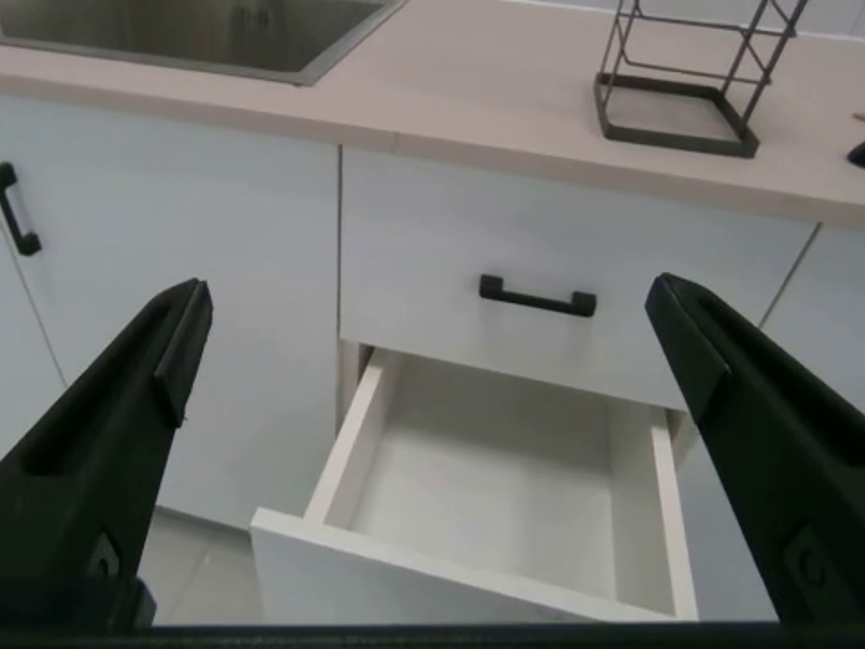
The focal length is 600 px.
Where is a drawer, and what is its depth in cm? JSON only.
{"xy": [494, 511], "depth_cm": 67.8}
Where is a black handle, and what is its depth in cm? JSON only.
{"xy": [2, 173], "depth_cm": 58.2}
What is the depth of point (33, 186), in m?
0.595
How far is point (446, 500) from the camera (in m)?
0.684
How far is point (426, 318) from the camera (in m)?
0.575
